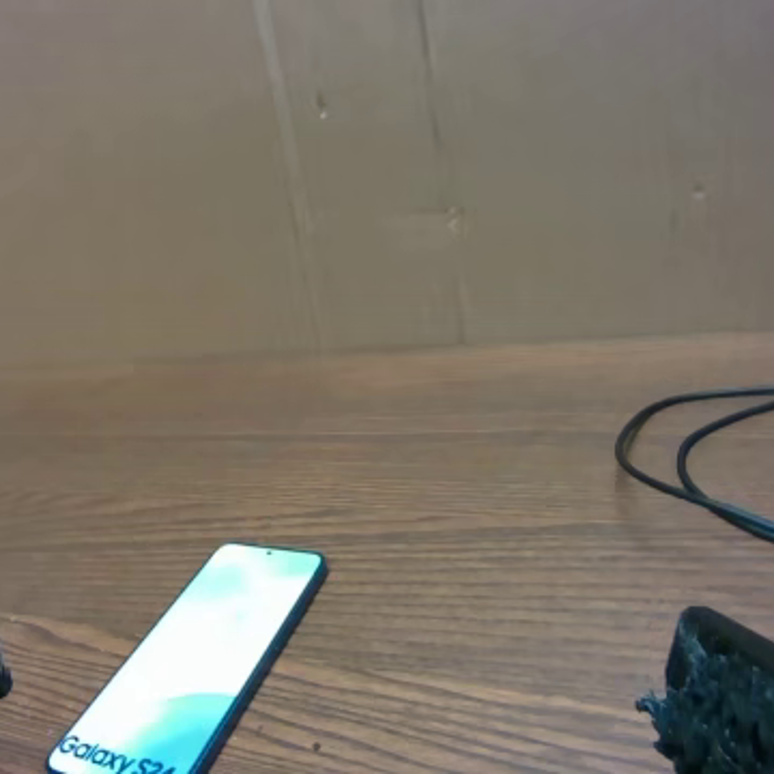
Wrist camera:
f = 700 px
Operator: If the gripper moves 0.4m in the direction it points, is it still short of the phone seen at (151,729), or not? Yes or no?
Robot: No
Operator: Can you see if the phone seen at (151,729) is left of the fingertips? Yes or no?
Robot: Yes
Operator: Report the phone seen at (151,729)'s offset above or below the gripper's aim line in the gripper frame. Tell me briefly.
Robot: Roughly 0.212m down.
